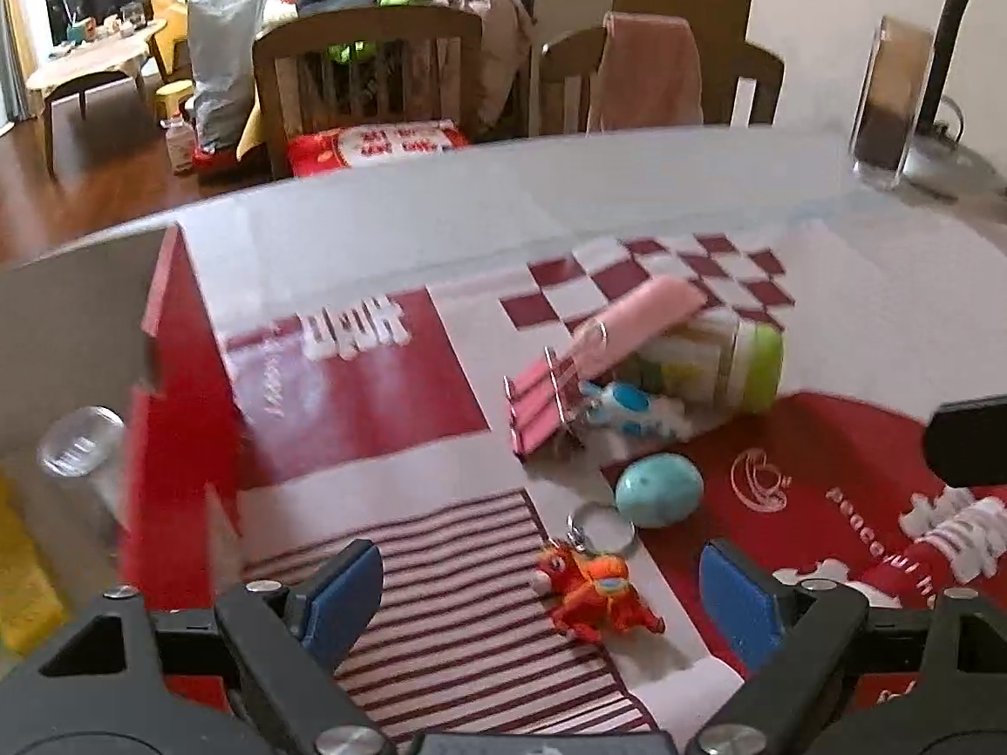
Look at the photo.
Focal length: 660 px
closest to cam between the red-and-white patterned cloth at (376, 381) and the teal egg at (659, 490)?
The red-and-white patterned cloth at (376, 381) and the teal egg at (659, 490) differ in depth, and the closer of them is the teal egg.

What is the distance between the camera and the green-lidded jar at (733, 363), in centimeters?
The green-lidded jar at (733, 363) lies at roughly 30 cm from the camera.

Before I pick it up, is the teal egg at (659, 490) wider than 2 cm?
Yes

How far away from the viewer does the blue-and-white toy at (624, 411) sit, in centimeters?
The camera is separated from the blue-and-white toy at (624, 411) by 30 cm.

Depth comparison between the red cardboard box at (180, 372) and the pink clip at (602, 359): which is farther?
Given the red cardboard box at (180, 372) and the pink clip at (602, 359), the farther one from the lens is the pink clip.

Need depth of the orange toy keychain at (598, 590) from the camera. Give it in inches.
The estimated depth of the orange toy keychain at (598, 590) from the camera is 9 in.

